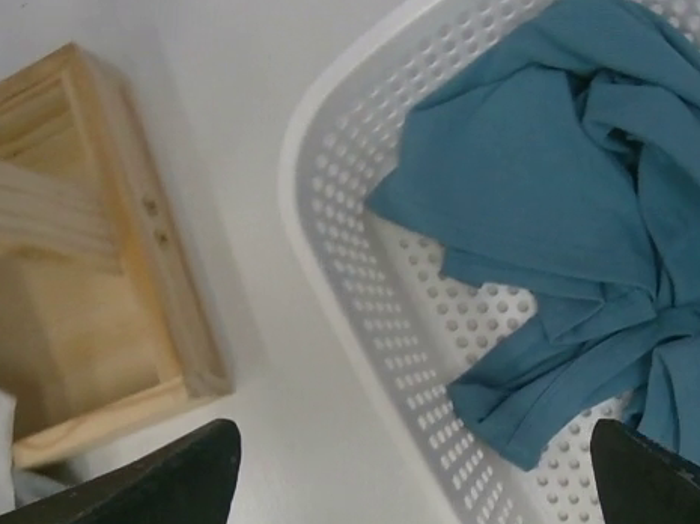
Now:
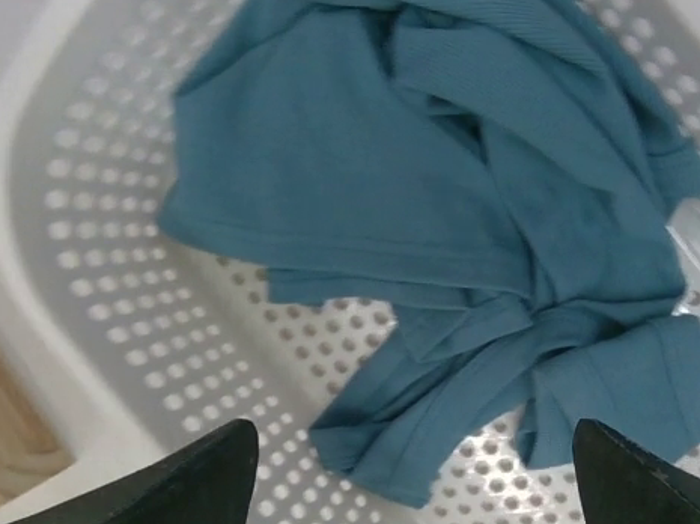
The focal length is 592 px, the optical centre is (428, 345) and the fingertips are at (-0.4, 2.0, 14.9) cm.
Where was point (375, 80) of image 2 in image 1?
[568, 119]
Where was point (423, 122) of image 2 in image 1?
[598, 153]
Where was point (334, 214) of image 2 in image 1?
[509, 214]
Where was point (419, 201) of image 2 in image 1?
[577, 214]
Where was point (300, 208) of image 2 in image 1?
[484, 205]
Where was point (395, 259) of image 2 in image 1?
[550, 255]
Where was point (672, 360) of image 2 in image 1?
out of view
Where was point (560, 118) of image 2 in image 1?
out of view
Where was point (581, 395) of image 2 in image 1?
[691, 377]
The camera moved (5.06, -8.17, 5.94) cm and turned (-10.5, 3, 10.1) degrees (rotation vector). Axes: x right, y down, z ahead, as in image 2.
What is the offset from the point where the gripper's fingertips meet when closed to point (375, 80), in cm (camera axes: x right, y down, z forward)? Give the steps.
Match in image 1: (568, 119)
Lens distortion: small
Without the rotation = (568, 119) rotated by (10.5, -3, -10.1) degrees = (492, -34)
Parallax in x = 492 - 375 = 117 px
Pixels from centre = 492 - 428 = 64 px
Depth = (focal length × move right - pixels from centre × move ahead) / parallax = (592 × 5.06 - 64 × 5.94) / 117 = (2995.52 - 380.16) / 117 = 2615.36 / 117 = 22.4 cm
Right of the camera = (x - centre x) × depth / focal length = (375 - 428) × 22.4 / 592 = -2.0 cm
Down from the camera = (y - centre y) × depth / focal length = (80 - 345) × 22.4 / 592 = -10.0 cm
From the fingertips = (right, down, depth) - fingertips = (-2.0, -10.0, 22.4) - (-0.4, 2.0, 14.9) = (-1.6, -12.0, 7.5) cm
Between the fingers? no
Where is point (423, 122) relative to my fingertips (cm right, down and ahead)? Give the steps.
Match in image 1: (598, 153)
Lens distortion: small
Without the rotation = (598, 153) rotated by (10.5, -3, -10.1) degrees = (529, 1)
Parallax in y = 1 - 122 = -121 px
Pixels from centre = 1 - 345 = -344 px
Depth = (focal length × move down - pixels from centre × move ahead) / parallax = (592 × (-8.17) - (-344) × 5.94) / (-121) = (-4836.64 - (-2043.36)) / (-121) = -2793.28 / (-121) = 23.1 cm
Right of the camera = (x - centre x) × depth / focal length = (423 - 428) × 23.1 / 592 = -0.2 cm
Down from the camera = (y - centre y) × depth / focal length = (122 - 345) × 23.1 / 592 = -8.7 cm
From the fingertips = (right, down, depth) - fingertips = (-0.2, -8.7, 23.1) - (-0.4, 2.0, 14.9) = (0.2, -10.7, 8.2) cm
Between the fingers? no
